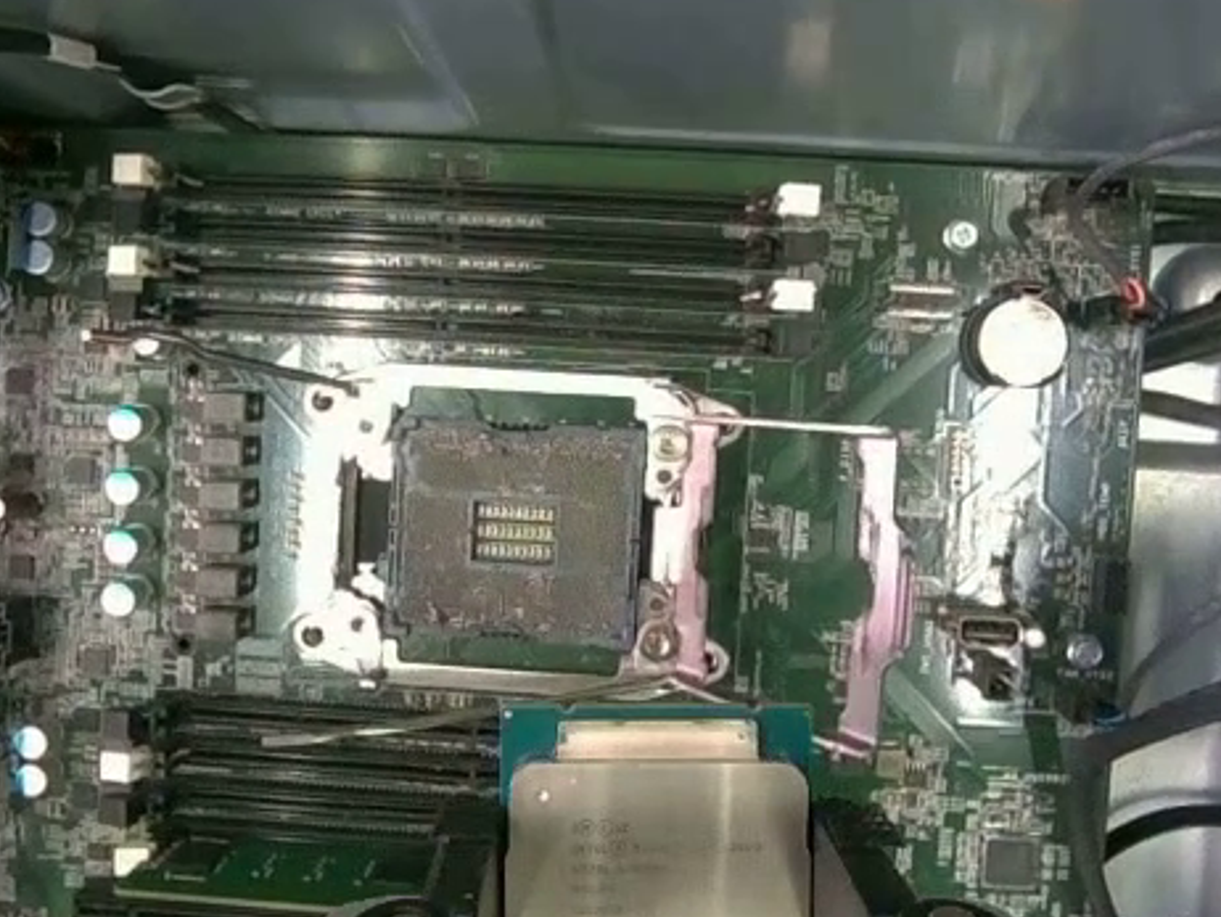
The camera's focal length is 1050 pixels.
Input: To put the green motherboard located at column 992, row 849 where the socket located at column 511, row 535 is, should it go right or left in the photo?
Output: left
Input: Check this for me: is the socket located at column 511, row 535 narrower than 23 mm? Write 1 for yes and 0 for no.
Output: 0
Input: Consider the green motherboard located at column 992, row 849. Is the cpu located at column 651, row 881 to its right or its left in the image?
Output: left
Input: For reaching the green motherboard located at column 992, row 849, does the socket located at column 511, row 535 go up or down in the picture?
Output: down
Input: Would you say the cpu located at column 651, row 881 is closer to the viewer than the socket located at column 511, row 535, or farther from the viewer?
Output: closer
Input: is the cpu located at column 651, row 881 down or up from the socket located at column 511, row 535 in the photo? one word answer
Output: down
